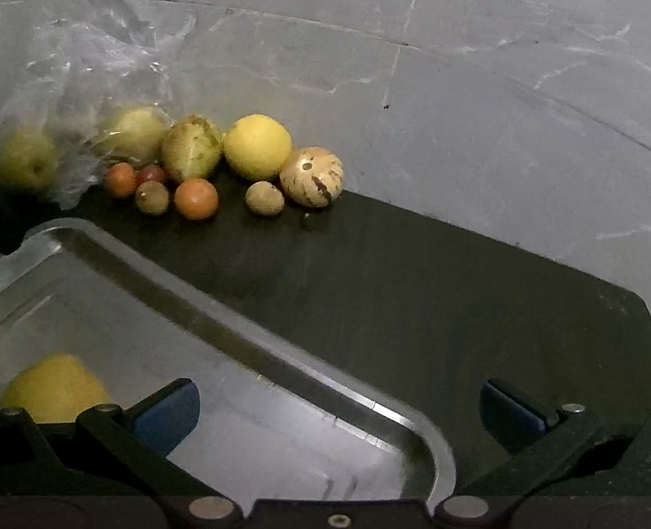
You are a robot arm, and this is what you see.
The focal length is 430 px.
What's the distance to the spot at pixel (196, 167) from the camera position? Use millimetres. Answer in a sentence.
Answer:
The camera depth at the spot at pixel (196, 167) is 331 mm.
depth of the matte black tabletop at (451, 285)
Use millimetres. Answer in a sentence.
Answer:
The depth of the matte black tabletop at (451, 285) is 311 mm.
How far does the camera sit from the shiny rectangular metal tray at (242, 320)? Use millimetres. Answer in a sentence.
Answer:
Looking through the camera, the shiny rectangular metal tray at (242, 320) is about 233 mm away.
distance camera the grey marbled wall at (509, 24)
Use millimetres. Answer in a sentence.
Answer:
The camera is separated from the grey marbled wall at (509, 24) by 265 mm.
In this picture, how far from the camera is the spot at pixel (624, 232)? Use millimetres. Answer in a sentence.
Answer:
The camera's distance to the spot at pixel (624, 232) comes out to 330 mm.
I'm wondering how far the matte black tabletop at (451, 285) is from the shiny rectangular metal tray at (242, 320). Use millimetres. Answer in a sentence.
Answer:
The matte black tabletop at (451, 285) lies at a distance from the shiny rectangular metal tray at (242, 320) of about 158 mm.
